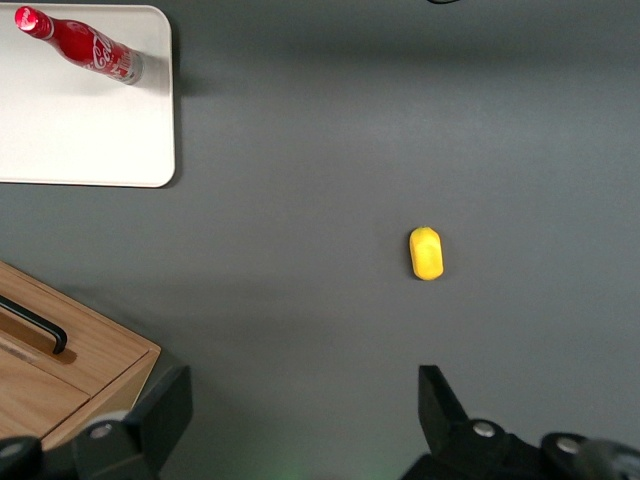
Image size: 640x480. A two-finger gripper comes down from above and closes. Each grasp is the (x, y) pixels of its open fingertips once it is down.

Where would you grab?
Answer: [[403, 254], [444, 248]]

